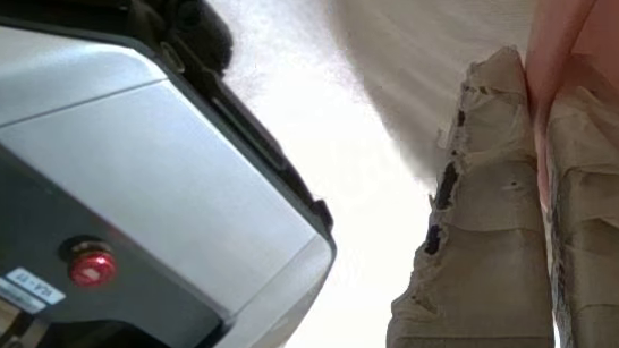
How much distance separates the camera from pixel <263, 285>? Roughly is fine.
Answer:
56cm
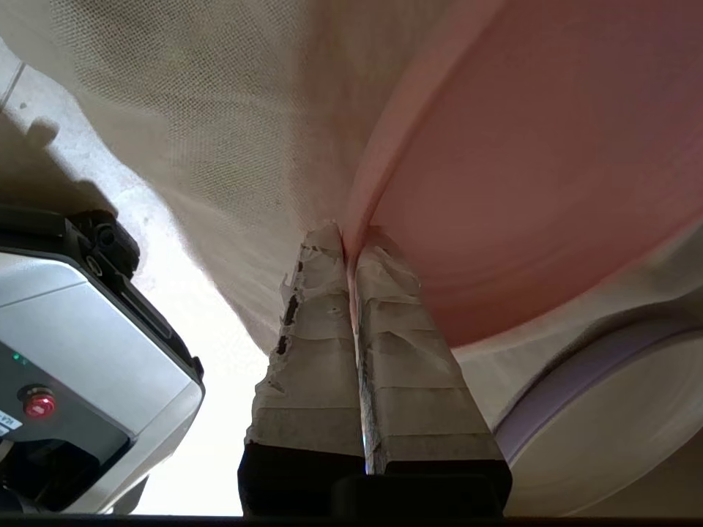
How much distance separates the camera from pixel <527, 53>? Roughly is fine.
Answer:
14cm
